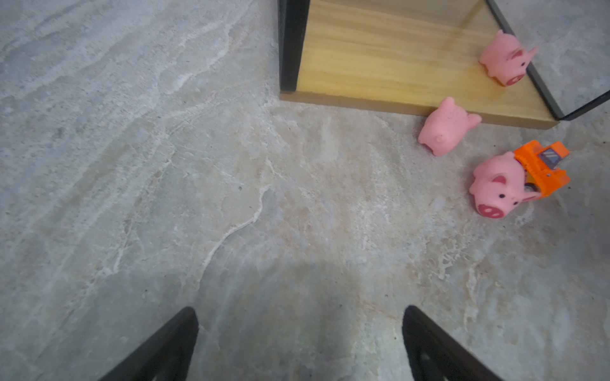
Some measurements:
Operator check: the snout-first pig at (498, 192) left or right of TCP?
Right

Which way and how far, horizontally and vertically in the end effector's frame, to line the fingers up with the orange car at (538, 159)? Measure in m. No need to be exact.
Right 0.20m; up 0.03m

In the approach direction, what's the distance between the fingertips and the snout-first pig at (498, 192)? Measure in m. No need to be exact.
Approx. 0.08m

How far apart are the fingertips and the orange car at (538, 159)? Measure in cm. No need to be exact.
Approx. 23cm

